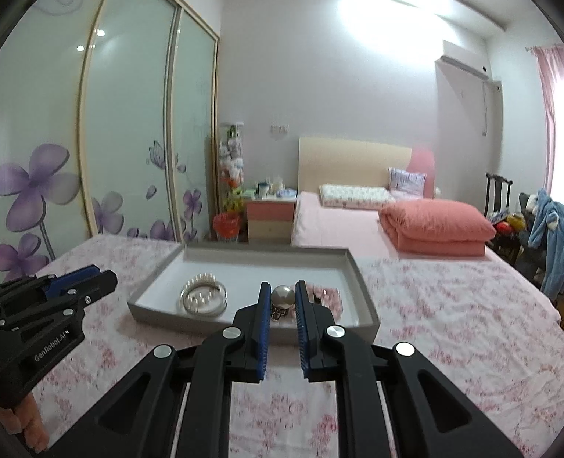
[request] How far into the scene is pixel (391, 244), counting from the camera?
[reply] Approximately 1.22 meters
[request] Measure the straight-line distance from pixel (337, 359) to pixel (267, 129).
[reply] Approximately 2.33 meters
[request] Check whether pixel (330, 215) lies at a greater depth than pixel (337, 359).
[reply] Yes
